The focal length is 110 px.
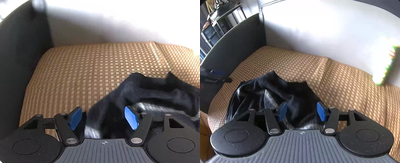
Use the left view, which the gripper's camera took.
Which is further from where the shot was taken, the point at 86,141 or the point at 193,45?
the point at 193,45

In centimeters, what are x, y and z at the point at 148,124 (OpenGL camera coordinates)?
(3.8, -3.4, -7.6)

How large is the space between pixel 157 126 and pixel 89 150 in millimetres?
63

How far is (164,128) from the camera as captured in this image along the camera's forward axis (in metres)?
0.07

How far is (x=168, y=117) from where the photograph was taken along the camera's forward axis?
81 millimetres

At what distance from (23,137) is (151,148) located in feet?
0.27

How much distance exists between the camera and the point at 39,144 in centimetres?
5.1

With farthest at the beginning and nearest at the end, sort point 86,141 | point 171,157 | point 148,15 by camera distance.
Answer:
point 148,15, point 86,141, point 171,157

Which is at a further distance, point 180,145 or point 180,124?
point 180,124

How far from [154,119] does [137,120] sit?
1.6 cm

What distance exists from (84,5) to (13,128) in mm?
549

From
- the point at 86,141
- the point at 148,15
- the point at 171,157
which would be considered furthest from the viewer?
the point at 148,15

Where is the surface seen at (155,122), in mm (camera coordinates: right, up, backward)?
(48, -36, -83)

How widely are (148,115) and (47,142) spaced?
85mm

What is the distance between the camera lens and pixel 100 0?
1.208 feet

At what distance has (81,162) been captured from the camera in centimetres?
4.3

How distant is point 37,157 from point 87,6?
1.674 ft

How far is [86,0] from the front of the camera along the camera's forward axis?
371mm

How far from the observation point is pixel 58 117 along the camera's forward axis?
91mm

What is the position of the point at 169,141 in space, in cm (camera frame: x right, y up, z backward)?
(4.3, -3.7, -5.1)

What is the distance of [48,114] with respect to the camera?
30.8 centimetres

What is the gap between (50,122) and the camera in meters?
0.08

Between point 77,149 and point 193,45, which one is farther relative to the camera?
point 193,45
